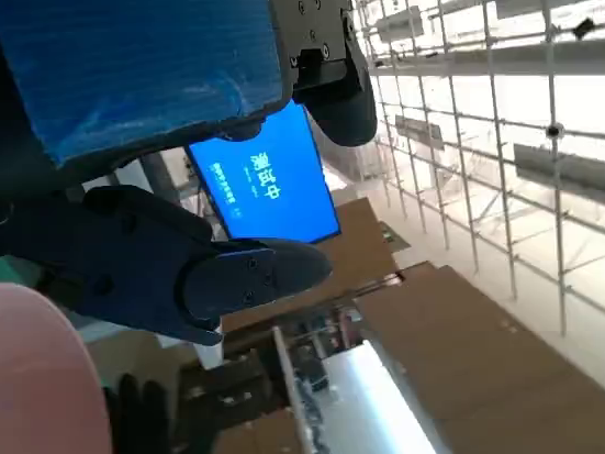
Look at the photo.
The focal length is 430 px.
pixel column 48, row 349 camera depth ... 0.36 m
pixel column 575, row 314 camera depth ... 3.32 m
pixel column 241, row 161 camera depth ... 1.28 m
pixel column 293, row 223 camera depth ... 1.43 m
pixel column 42, row 366 camera depth ... 0.36 m
pixel column 242, row 231 camera depth ... 1.38 m
direct distance pixel column 293, row 223–pixel column 575, row 314 ... 2.93 m
